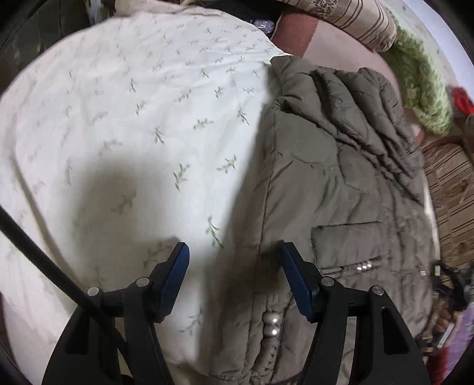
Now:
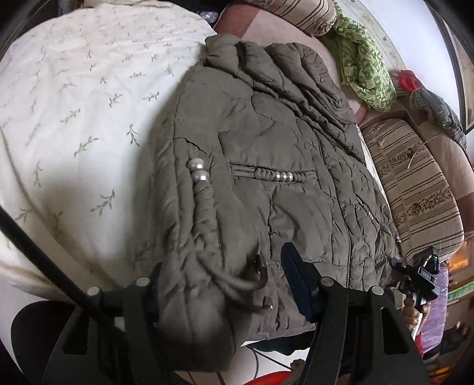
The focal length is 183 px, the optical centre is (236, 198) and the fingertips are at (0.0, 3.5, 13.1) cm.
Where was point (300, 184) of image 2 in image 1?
[375, 270]
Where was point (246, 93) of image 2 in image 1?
[333, 152]
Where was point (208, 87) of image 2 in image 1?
[300, 160]
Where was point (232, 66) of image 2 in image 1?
[315, 113]
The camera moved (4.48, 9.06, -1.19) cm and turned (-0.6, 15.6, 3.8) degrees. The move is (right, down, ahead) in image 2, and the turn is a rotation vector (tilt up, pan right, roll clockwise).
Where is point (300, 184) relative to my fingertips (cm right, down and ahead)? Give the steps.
In image 1: (375, 270)
Lens distortion: too large to triangulate
Depth ~ 20.8 cm
Right of the camera ~ 7.7 cm
Down from the camera ~ -1.6 cm
Offset = (right, down, depth) - fingertips = (7.7, -1.6, 20.8) - (0.0, 3.5, 13.1) = (7.7, -5.1, 7.7) cm
If I closed now, would that point be between the fingertips? no
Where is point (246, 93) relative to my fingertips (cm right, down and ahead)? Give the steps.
In image 1: (333, 152)
Lens distortion: too large to triangulate
Depth ~ 23.7 cm
Right of the camera ~ 1.6 cm
Down from the camera ~ -15.4 cm
Offset = (right, down, depth) - fingertips = (1.6, -15.4, 23.7) - (0.0, 3.5, 13.1) = (1.6, -18.9, 10.6) cm
If I closed now, would that point be between the fingertips? no
